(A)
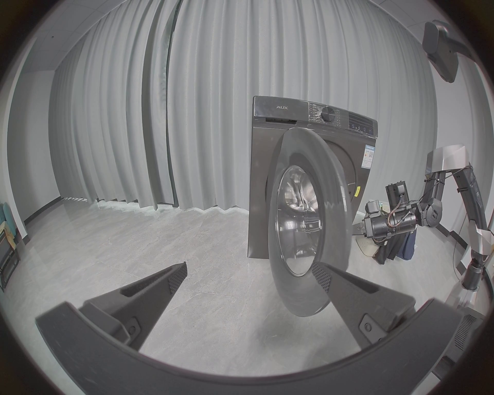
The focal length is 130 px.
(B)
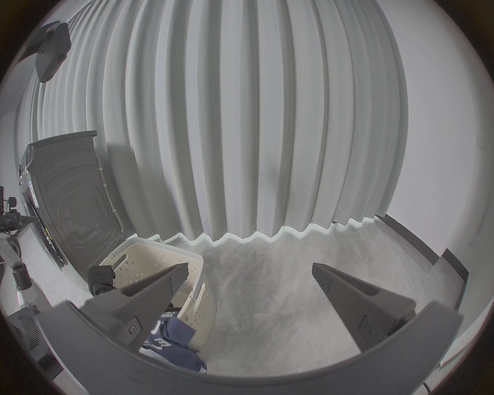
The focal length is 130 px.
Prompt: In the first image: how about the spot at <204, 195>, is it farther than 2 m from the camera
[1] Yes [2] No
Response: [2]

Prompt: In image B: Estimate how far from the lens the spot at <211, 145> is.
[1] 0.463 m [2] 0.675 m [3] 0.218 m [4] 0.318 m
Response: [2]

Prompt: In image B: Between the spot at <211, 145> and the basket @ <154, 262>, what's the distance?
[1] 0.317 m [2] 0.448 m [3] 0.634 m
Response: [3]

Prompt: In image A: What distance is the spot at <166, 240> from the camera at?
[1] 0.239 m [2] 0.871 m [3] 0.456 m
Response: [2]

